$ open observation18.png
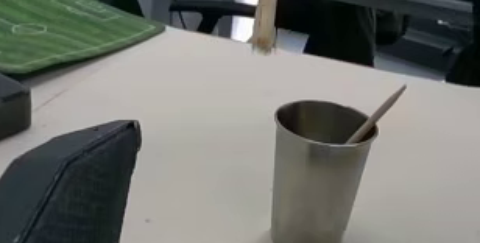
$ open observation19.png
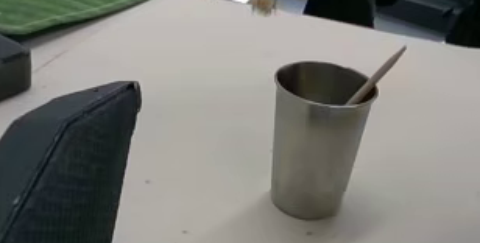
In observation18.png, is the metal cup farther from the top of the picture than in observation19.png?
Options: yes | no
yes
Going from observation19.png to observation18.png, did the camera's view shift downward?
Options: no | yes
no
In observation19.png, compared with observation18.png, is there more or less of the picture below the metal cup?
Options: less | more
more
